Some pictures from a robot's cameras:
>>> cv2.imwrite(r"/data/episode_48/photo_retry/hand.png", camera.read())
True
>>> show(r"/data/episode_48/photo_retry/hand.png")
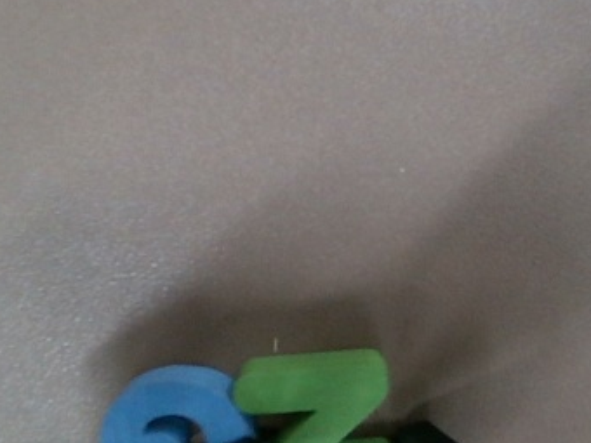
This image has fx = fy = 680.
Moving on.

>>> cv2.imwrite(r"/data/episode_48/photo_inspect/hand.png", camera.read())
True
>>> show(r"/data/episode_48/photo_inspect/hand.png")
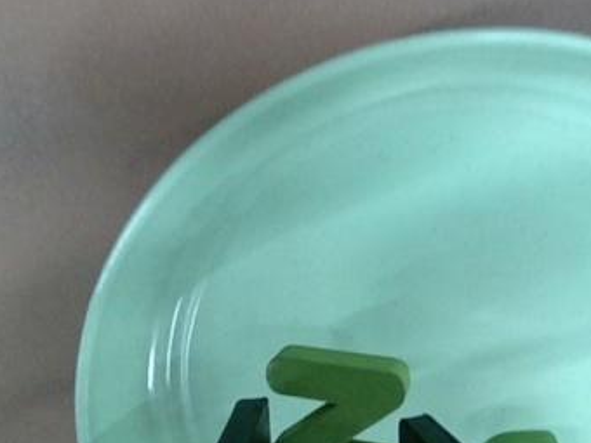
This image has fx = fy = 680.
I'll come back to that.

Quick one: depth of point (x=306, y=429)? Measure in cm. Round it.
15 cm

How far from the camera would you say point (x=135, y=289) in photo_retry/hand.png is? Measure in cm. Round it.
15 cm

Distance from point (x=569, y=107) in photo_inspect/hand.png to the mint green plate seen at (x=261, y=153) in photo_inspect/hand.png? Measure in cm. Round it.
7 cm

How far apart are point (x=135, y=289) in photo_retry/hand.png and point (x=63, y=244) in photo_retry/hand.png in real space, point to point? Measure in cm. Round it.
2 cm

